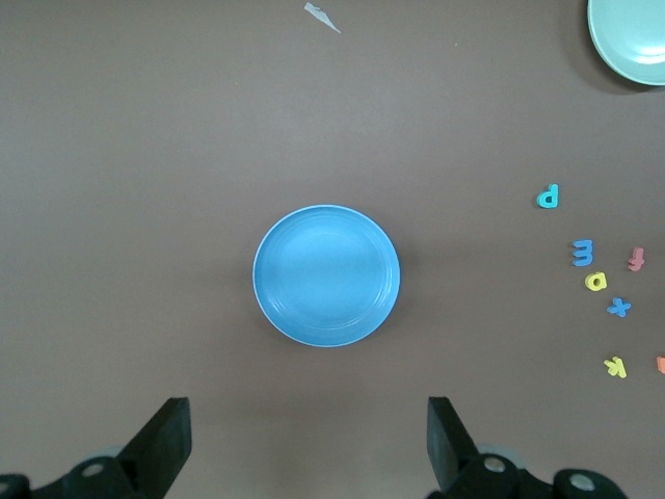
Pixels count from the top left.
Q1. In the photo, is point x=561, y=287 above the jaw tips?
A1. yes

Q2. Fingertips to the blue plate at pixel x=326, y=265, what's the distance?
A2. 39.7cm

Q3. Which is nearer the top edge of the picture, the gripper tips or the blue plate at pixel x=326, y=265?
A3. the blue plate at pixel x=326, y=265

